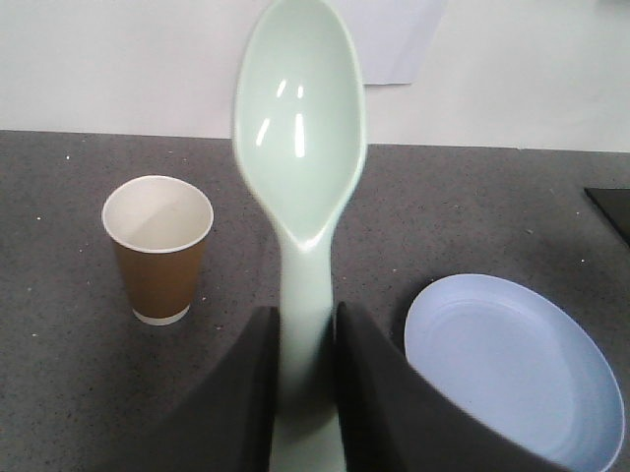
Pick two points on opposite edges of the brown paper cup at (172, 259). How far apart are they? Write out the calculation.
True size ≈ 13.5 cm
Edge pixels: (144, 176), (188, 307)
Size in the image = √((188 - 144)² + (307 - 176)²) = 138 px
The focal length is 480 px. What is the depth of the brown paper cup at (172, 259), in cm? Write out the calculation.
Depth = focal length × true size / size in the image = 480 × 13.5 / 138 = 47.0 cm
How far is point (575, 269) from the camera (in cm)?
64.9
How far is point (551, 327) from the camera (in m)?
0.546
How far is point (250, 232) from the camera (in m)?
0.587
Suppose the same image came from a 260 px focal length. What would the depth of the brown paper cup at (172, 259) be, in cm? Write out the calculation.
Depth = focal length × true size / size in the image = 260 × 13.5 / 138 = 25.4 cm
